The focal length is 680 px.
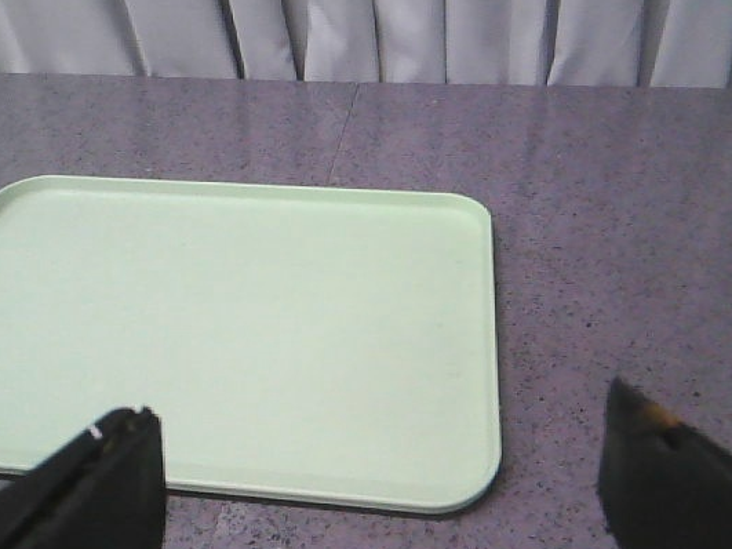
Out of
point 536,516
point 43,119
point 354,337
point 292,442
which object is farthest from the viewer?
point 43,119

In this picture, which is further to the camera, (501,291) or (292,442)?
(501,291)

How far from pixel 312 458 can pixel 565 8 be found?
1.725 feet

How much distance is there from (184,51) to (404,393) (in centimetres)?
51.4

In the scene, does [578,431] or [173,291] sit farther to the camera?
[173,291]

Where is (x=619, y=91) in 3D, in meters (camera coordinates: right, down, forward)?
(0.253, -0.183, 0.681)

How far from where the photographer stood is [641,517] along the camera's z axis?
10.1 centimetres

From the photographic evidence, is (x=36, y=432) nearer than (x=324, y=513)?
No

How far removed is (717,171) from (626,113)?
0.385 feet

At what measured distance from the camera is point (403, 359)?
0.39 metres

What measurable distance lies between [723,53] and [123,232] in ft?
1.90

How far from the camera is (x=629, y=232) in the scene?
1.605 ft

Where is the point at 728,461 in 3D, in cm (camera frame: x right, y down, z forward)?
(4.7, 2.4, 8.9)

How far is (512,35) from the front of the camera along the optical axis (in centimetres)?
68.7

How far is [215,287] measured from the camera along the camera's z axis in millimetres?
438

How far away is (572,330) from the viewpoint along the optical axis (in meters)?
0.41

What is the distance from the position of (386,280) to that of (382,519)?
170mm

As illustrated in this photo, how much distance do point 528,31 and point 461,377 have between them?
44.1cm

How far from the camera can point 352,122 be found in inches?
25.41

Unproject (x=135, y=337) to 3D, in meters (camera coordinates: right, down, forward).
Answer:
(-0.137, 0.037, 0.406)

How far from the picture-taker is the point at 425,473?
0.33 metres

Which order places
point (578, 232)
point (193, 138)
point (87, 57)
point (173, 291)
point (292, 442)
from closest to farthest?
point (292, 442) → point (173, 291) → point (578, 232) → point (193, 138) → point (87, 57)

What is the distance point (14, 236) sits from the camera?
497 mm
